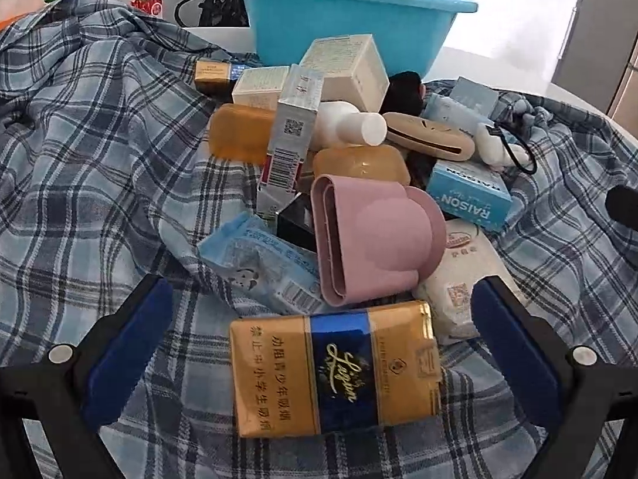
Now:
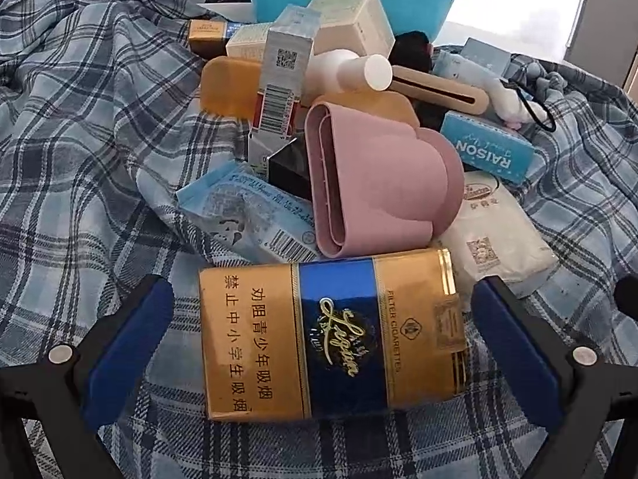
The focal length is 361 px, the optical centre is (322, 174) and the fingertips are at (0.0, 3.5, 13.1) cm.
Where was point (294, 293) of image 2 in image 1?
[306, 340]
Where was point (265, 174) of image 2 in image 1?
[274, 222]
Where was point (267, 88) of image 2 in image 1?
[275, 150]
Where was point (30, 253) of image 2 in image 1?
[63, 295]
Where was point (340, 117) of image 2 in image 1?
[341, 186]
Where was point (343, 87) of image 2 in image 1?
[342, 141]
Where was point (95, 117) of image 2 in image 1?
[110, 160]
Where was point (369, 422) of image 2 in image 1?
[364, 436]
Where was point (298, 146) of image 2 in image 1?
[302, 201]
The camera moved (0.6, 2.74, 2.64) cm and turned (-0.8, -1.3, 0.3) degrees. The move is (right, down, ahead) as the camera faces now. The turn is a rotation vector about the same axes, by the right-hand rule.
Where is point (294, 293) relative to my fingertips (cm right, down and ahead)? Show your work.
Same point in image 1: (306, 340)
Lens distortion: too large to triangulate
Depth by eye: about 11.0 cm
Right of the camera: about -0.9 cm
Down from the camera: about 3.8 cm
From the fingertips = (right, down, depth) - fingertips = (-0.9, 3.8, 11.0) - (0.0, 3.5, 13.1) = (-0.9, 0.3, -2.1) cm
Between the fingers? yes
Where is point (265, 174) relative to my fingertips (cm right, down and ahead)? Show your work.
Same point in image 1: (274, 222)
Lens distortion: small
With the camera's turn undone = (274, 222) rotated by (0.8, 1.3, -0.3) degrees = (283, 217)
Shift in y = 217 - 174 = 43 px
Pixels from centre = 217 - 174 = 43 px
Depth = (focal length * move down - pixels from centre * move ahead) / shift = (361 * 2.74 - 43 * 2.64) / 43 = (989.14 - 113.52) / 43 = 875.62 / 43 = 20.4 cm
Right of the camera = (x - centre x) * depth / focal length = (265 - 322) * 20.4 / 361 = -3.2 cm
Down from the camera = (y - centre y) * depth / focal length = (174 - 174) * 20.4 / 361 = 0.0 cm
From the fingertips = (right, down, depth) - fingertips = (-3.2, 0.0, 20.4) - (0.0, 3.5, 13.1) = (-3.2, -3.5, 7.3) cm
Between the fingers? no
